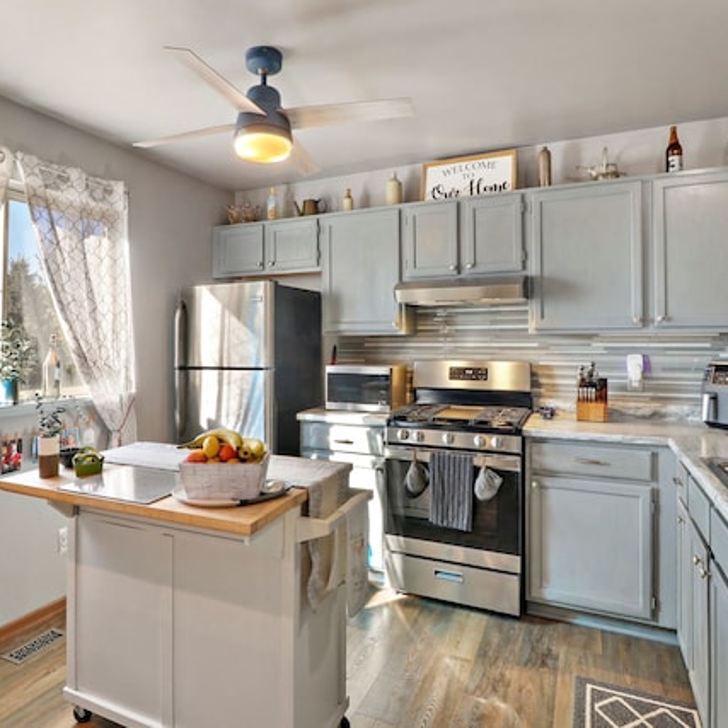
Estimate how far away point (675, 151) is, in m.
2.54
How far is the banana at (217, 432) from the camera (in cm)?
146.2
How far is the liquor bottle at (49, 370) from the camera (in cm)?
263.7
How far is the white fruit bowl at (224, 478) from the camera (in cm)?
133.9
